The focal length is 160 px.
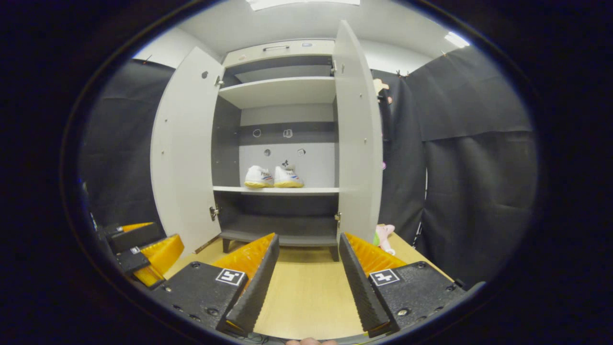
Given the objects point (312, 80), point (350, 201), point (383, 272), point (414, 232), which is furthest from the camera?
point (414, 232)

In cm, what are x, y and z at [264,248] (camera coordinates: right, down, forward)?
(-3.8, 7.0, 11.5)

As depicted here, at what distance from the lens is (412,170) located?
3.035 feet

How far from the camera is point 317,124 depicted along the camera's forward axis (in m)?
0.72

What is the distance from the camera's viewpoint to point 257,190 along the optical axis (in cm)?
47.7

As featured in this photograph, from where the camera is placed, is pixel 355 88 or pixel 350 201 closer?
pixel 355 88

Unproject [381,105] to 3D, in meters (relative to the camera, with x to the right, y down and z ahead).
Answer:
(0.539, -0.589, 0.914)

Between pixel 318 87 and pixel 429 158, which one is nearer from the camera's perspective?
pixel 318 87

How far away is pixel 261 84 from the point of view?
1.563 feet

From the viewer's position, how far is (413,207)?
3.117ft

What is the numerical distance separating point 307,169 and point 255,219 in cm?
36.6

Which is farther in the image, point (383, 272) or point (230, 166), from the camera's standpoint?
point (230, 166)

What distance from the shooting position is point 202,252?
0.47 m

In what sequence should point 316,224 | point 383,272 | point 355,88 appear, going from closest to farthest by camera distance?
point 383,272, point 355,88, point 316,224

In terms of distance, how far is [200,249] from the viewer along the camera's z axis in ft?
1.58

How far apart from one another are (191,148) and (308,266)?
604 millimetres

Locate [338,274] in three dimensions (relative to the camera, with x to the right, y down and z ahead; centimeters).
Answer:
(10.2, 37.6, 40.9)

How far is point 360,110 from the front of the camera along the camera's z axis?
24.8 centimetres

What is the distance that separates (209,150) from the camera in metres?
0.47

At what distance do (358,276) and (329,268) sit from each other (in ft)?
1.59

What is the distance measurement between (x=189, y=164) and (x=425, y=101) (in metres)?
1.44

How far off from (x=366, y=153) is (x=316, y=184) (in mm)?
515

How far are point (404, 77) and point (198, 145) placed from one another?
5.263 ft
